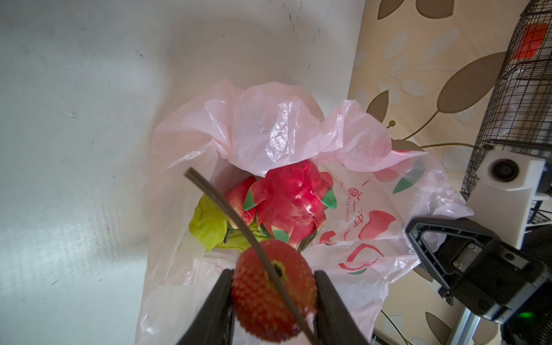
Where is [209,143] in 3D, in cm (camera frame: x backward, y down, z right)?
(-17.9, -2.5, -6.1)

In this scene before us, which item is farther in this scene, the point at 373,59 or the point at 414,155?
the point at 373,59

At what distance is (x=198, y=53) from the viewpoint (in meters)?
0.208

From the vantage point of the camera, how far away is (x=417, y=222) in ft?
0.660

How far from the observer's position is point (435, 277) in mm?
216

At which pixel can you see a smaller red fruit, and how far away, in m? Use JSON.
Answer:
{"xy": [239, 200], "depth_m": 0.248}

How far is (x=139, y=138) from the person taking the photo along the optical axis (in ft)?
0.602

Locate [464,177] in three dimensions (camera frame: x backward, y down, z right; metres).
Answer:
(-0.478, 0.014, 0.470)

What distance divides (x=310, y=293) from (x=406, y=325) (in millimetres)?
770

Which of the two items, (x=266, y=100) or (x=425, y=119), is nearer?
(x=266, y=100)

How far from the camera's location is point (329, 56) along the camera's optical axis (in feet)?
1.417

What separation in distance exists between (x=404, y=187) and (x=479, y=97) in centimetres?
45.4

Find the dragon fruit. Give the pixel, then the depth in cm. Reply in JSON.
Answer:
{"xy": [291, 200], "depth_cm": 21.5}

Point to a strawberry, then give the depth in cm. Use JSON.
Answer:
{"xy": [274, 292], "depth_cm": 7.5}

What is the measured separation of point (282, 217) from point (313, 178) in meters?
0.054

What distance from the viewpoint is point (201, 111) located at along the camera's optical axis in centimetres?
16.8

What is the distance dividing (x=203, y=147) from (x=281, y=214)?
0.353ft

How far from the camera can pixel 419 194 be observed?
0.199 metres

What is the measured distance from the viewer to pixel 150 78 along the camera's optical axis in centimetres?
18.0

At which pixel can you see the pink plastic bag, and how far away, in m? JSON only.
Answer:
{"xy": [269, 131], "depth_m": 0.165}
